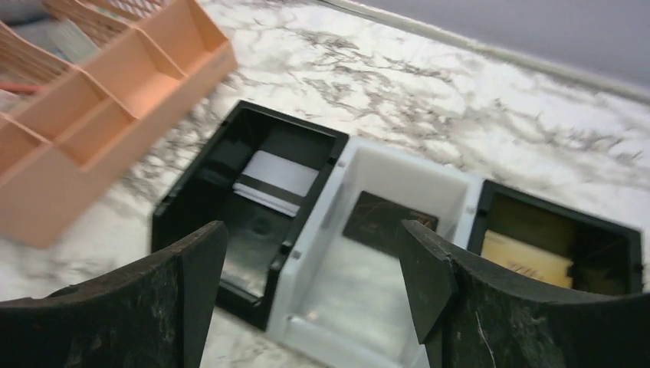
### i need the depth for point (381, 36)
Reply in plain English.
19.8 inches, roughly.

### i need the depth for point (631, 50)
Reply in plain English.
16.5 inches, roughly.

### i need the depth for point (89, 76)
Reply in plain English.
13.7 inches, roughly.

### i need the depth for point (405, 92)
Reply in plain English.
17.4 inches, roughly.

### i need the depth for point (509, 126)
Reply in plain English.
16.1 inches, roughly.

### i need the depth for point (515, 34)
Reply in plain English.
18.7 inches, roughly.

